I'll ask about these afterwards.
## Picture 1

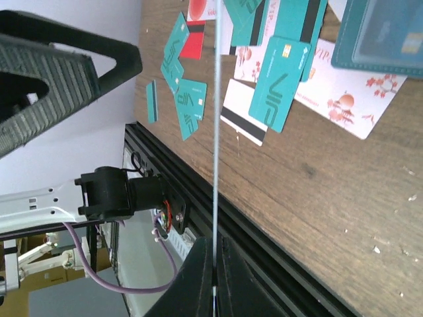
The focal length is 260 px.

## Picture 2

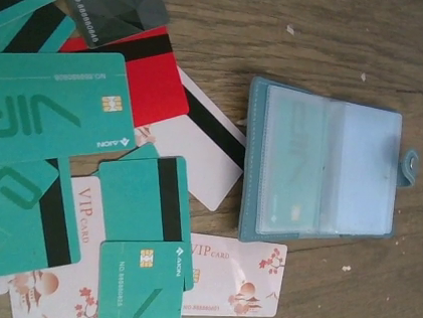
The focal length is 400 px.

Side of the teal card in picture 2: left.
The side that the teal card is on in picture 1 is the right.
